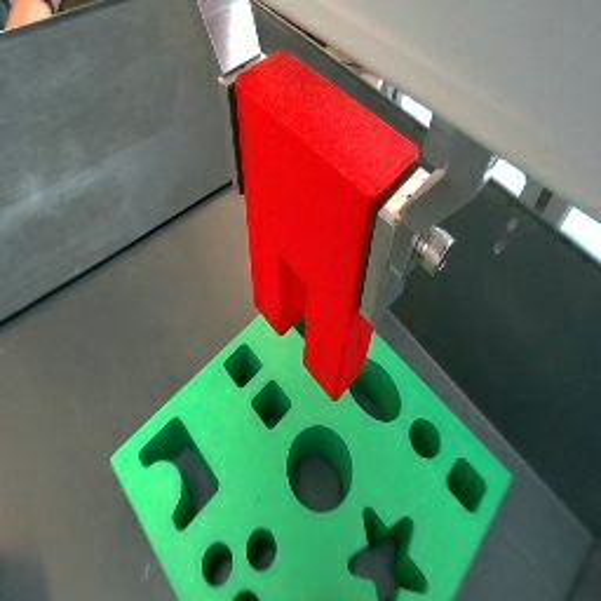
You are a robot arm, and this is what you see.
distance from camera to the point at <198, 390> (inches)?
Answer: Approx. 12.6 in
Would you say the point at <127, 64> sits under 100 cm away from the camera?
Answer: Yes
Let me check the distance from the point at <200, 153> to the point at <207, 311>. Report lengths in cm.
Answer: Approx. 18.0 cm
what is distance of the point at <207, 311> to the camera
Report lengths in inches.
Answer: Approx. 16.5 in
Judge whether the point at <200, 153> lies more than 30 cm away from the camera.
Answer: Yes
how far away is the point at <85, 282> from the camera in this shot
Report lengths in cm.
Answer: Approx. 43.1 cm
